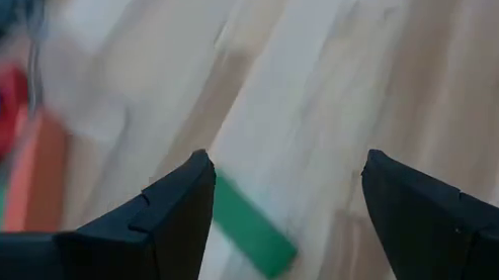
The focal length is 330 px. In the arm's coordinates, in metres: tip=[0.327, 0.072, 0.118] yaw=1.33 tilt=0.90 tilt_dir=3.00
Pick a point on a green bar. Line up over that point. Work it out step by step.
Green bar: at (252, 229)
Where the gripper would land: (297, 231)
Gap right in the picture: about -0.025 m
Gap up in the picture: about -0.001 m
Picture right, in the arm's axes = (cos(yaw), sin(yaw)) = (cos(1.33), sin(1.33)) = (0.238, 0.971)
Picture up, in the arm's axes = (-sin(yaw), cos(yaw)) = (-0.971, 0.238)
Move = gap right * picture right + gap up * picture up = -0.025 * (0.238, 0.971) + (-0.001) * (-0.971, 0.238) = (-0.005, -0.025) m
Target = tip + move = (0.327, 0.072) + (-0.005, -0.025) = (0.322, 0.047) m
Distance to move = sqrt((-0.005)^2 + (-0.025)^2) = 0.025 m
Lined up to begin with (within 0.02 m)? 0.025 >= 0.02, so no
